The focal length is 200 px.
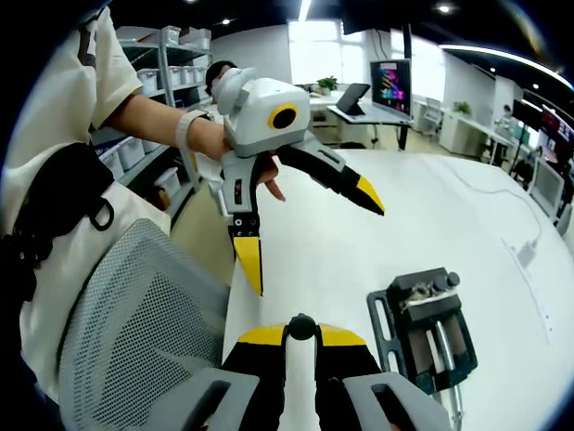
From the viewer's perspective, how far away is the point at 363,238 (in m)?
0.31

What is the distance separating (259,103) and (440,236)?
1.194 feet

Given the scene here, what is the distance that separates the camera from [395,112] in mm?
644

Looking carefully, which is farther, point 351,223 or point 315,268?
point 351,223

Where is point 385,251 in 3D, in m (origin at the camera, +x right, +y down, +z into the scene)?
(0.155, 0.054, 0.280)

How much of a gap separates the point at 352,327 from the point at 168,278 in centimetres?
23.1

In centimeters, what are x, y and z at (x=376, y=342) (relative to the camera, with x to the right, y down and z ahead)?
(10.2, 14.5, 17.6)

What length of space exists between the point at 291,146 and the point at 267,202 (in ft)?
0.73

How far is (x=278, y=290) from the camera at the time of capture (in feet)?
0.82

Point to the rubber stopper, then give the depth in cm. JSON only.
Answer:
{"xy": [300, 322], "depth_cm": 11.2}

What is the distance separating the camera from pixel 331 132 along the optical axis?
3381 mm

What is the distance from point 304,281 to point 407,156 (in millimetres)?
577

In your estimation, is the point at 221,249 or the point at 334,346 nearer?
the point at 334,346

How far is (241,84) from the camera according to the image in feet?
0.43

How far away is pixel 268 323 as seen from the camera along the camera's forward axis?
0.702 feet

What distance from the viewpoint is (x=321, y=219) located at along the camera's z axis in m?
0.35

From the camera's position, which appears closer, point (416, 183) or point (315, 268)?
point (315, 268)

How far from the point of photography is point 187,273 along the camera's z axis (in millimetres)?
221
